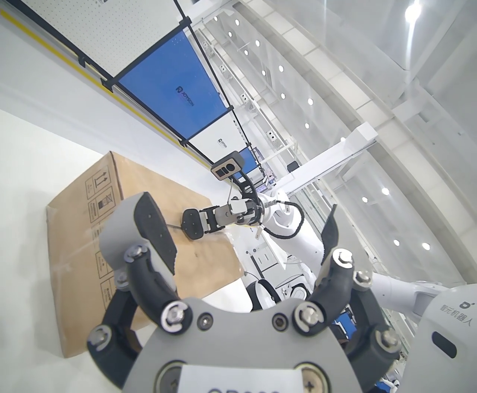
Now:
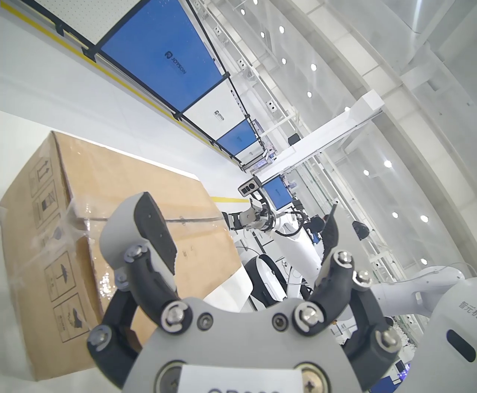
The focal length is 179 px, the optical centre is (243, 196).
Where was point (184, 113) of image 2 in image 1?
[189, 140]
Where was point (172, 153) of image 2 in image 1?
[176, 176]
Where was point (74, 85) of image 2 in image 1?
[93, 112]
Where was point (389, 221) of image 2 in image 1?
[390, 249]
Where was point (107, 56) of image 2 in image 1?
[124, 87]
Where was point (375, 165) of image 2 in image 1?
[373, 193]
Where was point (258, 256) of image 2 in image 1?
[258, 281]
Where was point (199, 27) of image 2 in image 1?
[207, 64]
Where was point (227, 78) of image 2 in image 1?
[231, 110]
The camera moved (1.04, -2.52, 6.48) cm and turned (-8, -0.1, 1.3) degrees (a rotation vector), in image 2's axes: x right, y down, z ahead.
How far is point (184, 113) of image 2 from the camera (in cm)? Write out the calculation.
Same point in image 1: (189, 140)
Lens distortion: small
With the camera's turn undone = (189, 140) rotated by (8, 0.1, -1.3) degrees = (185, 112)
Disparity in x = 185 - 184 = 1 px, too small to triangulate
Depth ~ 307.6 cm
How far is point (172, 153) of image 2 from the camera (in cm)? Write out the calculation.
Same point in image 1: (176, 176)
Lens distortion: small
With the camera's turn undone = (176, 176) rotated by (8, 0.1, -1.3) degrees = (174, 152)
Disparity in x = 174 - 172 = 2 px, too small to triangulate
Depth ~ 227.5 cm
